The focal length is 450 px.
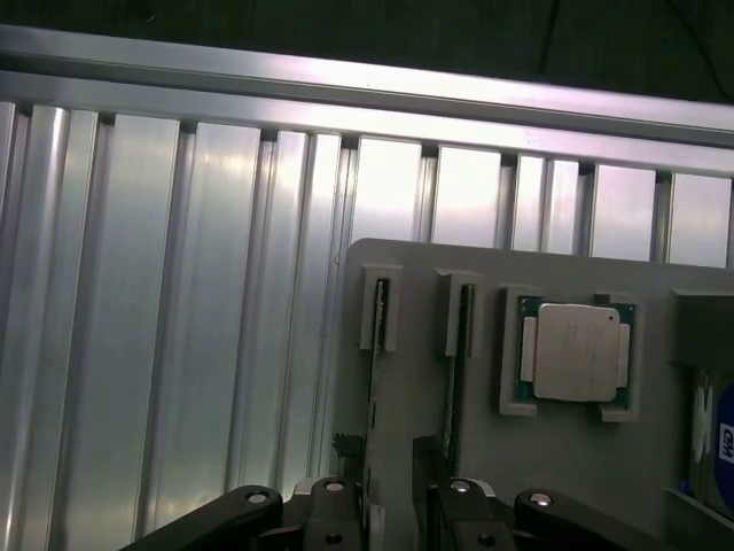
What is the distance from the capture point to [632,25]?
1118 millimetres

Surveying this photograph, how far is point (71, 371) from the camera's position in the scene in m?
0.213

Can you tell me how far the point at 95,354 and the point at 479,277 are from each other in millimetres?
182

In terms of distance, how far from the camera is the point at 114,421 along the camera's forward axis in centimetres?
21.3

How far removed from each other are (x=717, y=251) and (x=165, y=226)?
0.899 ft

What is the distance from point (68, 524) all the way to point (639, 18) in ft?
4.759

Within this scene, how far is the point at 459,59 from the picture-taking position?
1.088 m

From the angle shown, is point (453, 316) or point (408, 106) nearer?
point (453, 316)

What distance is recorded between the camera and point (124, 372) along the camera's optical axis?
0.214 meters

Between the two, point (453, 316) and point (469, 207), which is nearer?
point (453, 316)

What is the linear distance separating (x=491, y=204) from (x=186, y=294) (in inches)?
6.10

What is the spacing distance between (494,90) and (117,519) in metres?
0.277

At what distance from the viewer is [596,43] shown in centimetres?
110.9

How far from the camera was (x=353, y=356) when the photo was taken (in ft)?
0.701

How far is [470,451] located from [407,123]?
0.527ft

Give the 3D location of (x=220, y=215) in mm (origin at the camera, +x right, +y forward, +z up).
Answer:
(-70, 219, 32)

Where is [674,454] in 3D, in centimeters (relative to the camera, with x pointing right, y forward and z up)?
(14.8, 21.4, -8.3)

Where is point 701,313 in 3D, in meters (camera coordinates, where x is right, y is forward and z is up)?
(0.151, 0.201, -0.015)

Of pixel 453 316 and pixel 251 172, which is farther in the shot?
pixel 251 172

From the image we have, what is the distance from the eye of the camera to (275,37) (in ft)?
3.508

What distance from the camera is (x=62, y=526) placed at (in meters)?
0.211
